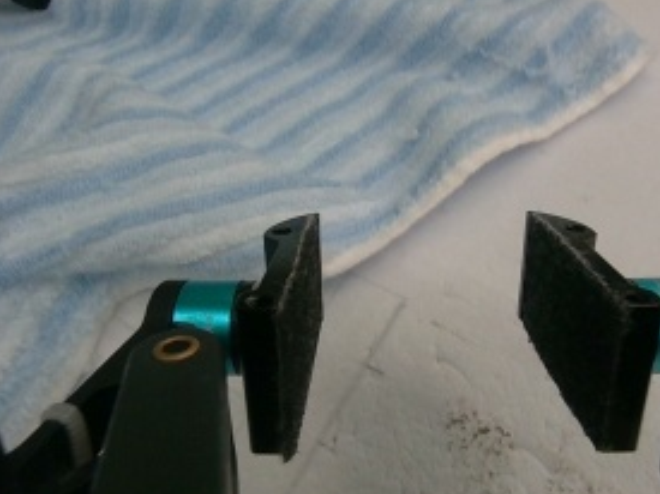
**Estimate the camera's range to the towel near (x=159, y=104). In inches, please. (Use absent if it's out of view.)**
Around 8.2in.

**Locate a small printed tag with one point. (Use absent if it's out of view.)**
absent

